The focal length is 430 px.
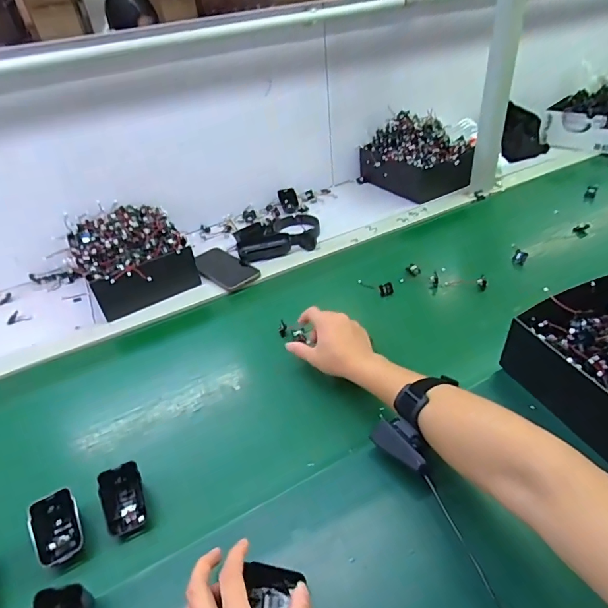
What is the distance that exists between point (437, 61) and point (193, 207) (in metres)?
0.661

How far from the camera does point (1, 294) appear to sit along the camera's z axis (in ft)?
2.783

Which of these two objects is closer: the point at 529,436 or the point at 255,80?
the point at 529,436

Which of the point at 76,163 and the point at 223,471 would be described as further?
the point at 76,163

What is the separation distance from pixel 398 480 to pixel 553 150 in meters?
1.164

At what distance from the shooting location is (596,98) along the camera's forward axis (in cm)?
119.6

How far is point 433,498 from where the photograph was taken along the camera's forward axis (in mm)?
431

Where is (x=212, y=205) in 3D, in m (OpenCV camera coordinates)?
(-0.210, -0.225, 0.979)

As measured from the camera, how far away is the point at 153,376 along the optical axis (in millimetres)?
814

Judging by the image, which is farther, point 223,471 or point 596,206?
point 596,206

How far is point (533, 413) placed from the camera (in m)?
0.533

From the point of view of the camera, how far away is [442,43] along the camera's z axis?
0.992 m

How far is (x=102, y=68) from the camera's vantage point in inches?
30.33

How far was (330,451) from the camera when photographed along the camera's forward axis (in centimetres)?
56.7

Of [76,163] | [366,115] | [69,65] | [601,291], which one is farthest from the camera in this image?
[366,115]

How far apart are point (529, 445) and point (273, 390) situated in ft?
1.120

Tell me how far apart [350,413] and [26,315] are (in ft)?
2.054

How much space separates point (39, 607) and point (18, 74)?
0.778 meters

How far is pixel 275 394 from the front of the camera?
1.981 feet

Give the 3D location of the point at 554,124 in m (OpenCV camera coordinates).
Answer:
(0.703, -0.504, 1.204)

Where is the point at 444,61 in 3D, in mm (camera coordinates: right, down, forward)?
(328, -564, 998)

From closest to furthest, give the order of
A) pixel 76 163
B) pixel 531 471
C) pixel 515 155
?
pixel 531 471, pixel 76 163, pixel 515 155

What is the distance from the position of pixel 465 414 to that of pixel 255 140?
79.0 centimetres
